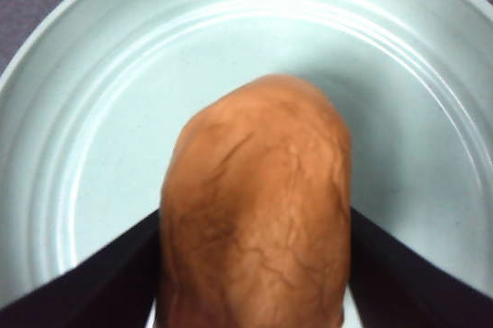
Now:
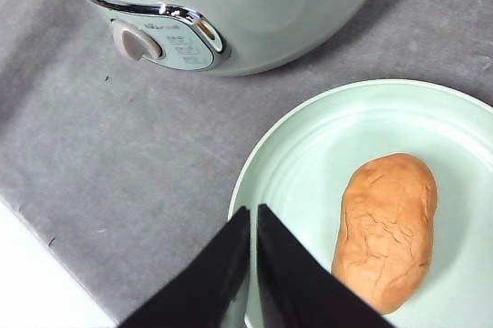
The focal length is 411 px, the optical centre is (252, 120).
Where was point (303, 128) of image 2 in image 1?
[77, 60]
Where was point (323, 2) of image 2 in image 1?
out of view
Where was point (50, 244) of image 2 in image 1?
out of view
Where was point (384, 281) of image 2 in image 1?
out of view
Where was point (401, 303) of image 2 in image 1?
out of view
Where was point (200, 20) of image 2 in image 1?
out of view
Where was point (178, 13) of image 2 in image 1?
out of view
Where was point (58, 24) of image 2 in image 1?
out of view
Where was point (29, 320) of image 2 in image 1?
out of view
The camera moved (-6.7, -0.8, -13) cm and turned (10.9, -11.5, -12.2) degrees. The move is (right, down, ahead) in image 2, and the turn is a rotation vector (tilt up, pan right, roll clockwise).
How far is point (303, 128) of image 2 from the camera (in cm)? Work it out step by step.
In image 1: (77, 60)
Lens distortion: small
Corrected for the turn = (77, 60) rotated by (-10.9, 11.5, 12.2) degrees = (177, 115)
Parallax in x = 177 - 303 = -126 px
Pixels from centre = 177 - 252 = -75 px
Depth = (focal length · move right - pixels from centre · move ahead) / parallax = (411 · (-6.7) - (-75) · (-13)) / (-126) = (-2753.7 - 975) / (-126) = -3728.7 / (-126) = 29.6 cm
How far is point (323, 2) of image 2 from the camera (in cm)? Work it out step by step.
In image 1: out of view, so can't triangulate
Depth by eye ≈ 27.0 cm
